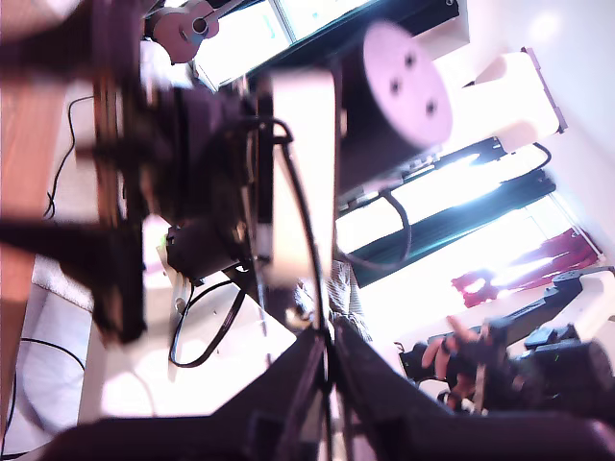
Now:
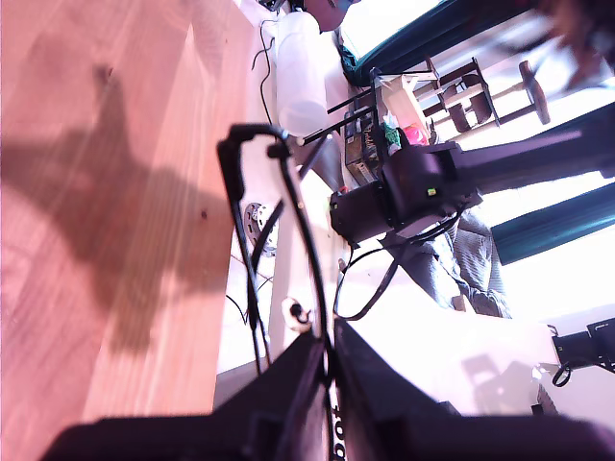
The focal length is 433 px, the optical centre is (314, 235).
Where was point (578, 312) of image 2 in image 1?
[426, 325]
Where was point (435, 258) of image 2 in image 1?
[299, 286]
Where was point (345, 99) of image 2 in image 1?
hidden
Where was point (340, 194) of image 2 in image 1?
[179, 228]
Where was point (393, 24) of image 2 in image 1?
[247, 62]
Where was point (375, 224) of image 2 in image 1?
[217, 258]
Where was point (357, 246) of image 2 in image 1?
[200, 282]
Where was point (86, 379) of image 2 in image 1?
out of view
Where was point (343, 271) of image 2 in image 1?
[182, 312]
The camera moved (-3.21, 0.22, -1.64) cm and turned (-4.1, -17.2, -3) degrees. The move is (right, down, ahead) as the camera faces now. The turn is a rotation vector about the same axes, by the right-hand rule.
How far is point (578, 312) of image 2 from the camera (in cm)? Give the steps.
Same point in image 1: (426, 325)
Lens distortion: small
With the camera's turn undone = (426, 325) rotated by (4.1, 17.2, 3) degrees = (574, 313)
Shift in x = 574 - 578 = -4 px, too small to triangulate
Depth by eye ≈ 289.5 cm
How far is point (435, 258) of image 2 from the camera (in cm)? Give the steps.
Same point in image 1: (299, 286)
Lens distortion: small
With the camera's turn undone = (299, 286) rotated by (4.1, 17.2, 3) degrees = (430, 258)
Shift in x = 430 - 435 = -5 px, too small to triangulate
Depth by eye ≈ 240.0 cm
